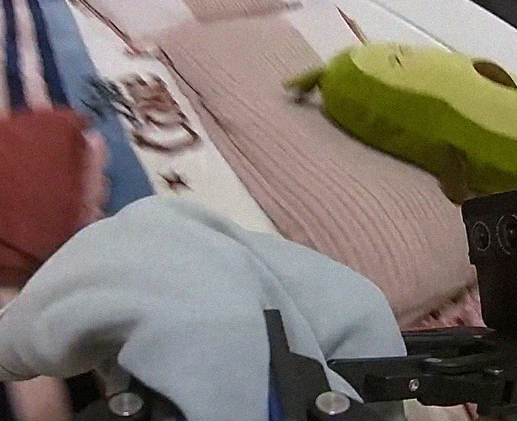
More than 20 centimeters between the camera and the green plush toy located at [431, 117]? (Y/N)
Y
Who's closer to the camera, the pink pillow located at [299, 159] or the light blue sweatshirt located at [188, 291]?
the light blue sweatshirt
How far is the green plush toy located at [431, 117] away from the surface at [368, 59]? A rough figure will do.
13 centimeters
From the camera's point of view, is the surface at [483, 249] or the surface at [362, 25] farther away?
the surface at [362, 25]
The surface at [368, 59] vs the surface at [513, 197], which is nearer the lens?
the surface at [513, 197]
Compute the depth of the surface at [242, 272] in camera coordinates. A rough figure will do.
13 centimeters
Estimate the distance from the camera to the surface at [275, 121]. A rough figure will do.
58 centimeters
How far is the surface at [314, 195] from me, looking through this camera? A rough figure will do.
49 centimeters
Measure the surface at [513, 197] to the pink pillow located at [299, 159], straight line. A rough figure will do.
34 centimeters
